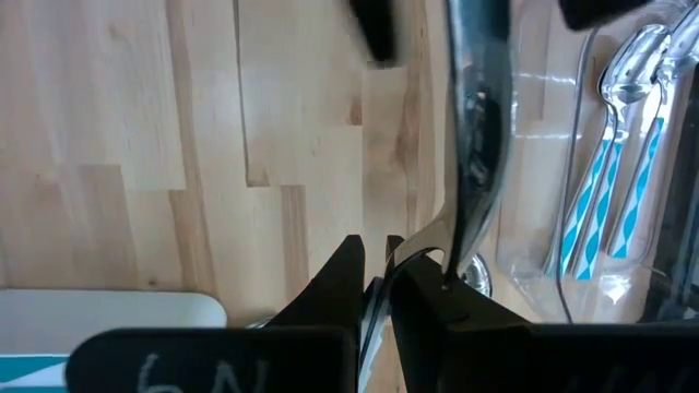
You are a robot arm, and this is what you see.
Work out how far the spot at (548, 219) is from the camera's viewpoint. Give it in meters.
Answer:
0.299 m
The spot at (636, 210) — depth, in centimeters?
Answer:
29.2 cm
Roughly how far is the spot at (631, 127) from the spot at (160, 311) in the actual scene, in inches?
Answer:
15.2 in
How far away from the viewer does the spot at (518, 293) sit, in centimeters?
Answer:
31.1 cm
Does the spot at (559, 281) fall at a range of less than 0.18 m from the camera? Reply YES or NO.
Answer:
NO
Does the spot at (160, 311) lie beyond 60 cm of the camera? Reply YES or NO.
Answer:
NO
